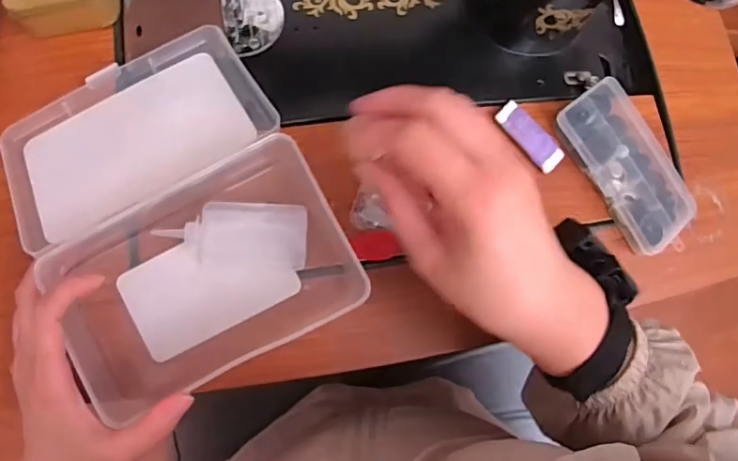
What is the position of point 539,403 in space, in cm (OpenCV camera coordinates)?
(11.0, 10.9, 34.7)

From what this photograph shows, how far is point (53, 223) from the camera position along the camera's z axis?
1.020ft

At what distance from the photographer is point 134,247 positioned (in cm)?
35.1

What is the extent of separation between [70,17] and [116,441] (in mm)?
271

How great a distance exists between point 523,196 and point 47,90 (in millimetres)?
315

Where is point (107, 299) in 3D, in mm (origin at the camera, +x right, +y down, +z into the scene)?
(-165, 46, 341)

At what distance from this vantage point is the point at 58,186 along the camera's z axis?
1.055 feet

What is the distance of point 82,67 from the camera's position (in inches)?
13.93

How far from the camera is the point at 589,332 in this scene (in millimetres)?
287

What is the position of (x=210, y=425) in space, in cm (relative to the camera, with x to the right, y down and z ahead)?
(-15.2, 19.4, 53.2)

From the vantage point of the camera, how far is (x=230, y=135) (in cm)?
33.9

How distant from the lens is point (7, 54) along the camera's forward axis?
34.8 centimetres

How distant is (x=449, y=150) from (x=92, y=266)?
239 millimetres

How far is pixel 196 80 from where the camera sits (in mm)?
359

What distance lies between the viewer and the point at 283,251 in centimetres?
36.1
